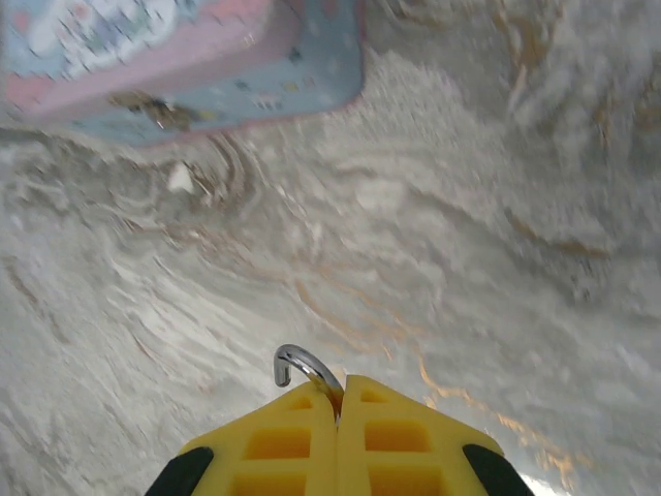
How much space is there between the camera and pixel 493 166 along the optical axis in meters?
0.164

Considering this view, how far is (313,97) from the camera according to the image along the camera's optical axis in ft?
0.605

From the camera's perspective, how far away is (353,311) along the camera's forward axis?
0.629 ft

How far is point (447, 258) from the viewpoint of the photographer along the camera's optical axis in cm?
17.2

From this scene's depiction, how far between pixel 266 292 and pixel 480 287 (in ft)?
0.357

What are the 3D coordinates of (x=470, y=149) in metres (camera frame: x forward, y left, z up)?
(0.168, -0.058, 0.042)

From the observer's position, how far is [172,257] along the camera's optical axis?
25.1cm

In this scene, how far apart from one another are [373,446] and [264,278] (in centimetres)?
15.2

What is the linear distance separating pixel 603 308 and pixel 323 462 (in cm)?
13.1

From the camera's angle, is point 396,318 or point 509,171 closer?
point 509,171

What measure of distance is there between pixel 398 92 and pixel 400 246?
0.071m

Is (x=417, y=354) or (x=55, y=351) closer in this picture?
(x=417, y=354)

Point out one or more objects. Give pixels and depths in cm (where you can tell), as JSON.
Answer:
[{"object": "marble table", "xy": [464, 237], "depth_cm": 16.9}, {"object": "tin", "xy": [207, 72], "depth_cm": 15.0}, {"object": "thin silvery shackle", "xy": [300, 364]}]

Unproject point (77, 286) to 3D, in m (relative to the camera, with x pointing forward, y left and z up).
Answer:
(0.299, 0.190, -0.029)

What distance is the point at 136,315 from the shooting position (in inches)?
10.45

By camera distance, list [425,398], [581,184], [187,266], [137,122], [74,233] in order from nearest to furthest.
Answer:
1. [581,184]
2. [425,398]
3. [137,122]
4. [187,266]
5. [74,233]

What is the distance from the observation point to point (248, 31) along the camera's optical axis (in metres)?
0.129

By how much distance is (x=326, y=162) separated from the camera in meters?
0.201
